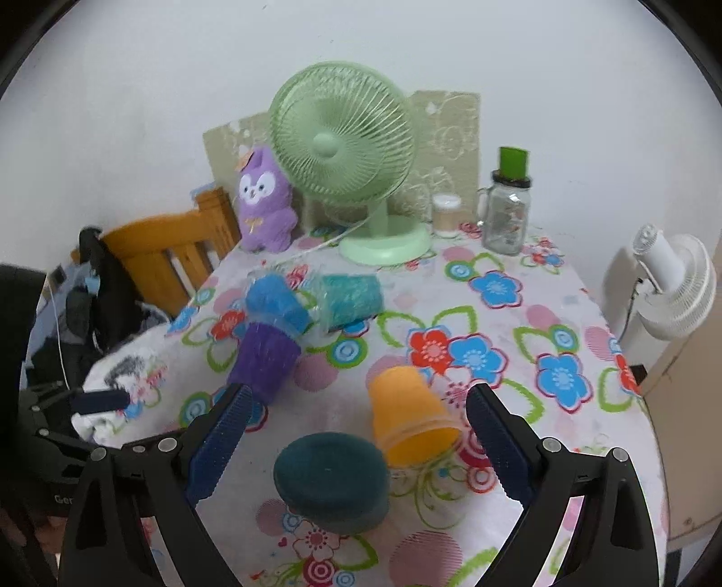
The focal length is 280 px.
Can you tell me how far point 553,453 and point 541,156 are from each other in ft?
1.995

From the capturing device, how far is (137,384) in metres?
0.319

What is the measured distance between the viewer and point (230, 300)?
1.466ft

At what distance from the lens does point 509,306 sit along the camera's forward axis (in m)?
0.348

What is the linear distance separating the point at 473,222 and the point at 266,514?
2.028 ft

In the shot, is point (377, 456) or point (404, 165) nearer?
point (377, 456)

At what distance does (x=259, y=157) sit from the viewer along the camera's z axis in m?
0.488

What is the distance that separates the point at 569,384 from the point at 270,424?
0.337m

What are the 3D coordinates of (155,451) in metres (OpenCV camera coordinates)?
(-0.063, 0.044, 0.061)

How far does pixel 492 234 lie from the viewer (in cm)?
43.7

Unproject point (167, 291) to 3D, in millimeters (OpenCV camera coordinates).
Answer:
(-658, -61, 790)

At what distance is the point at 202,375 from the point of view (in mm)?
326

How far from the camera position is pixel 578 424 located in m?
0.204

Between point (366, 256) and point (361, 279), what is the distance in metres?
0.137

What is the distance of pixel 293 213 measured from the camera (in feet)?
1.723

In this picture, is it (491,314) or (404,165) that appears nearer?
(404,165)

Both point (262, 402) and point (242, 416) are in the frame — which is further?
point (262, 402)

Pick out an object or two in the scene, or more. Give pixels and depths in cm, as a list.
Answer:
- tablecloth (557,417): 21.8 cm
- orange cup (410,422): 18.3 cm
- dark green cup (331,481): 12.3 cm
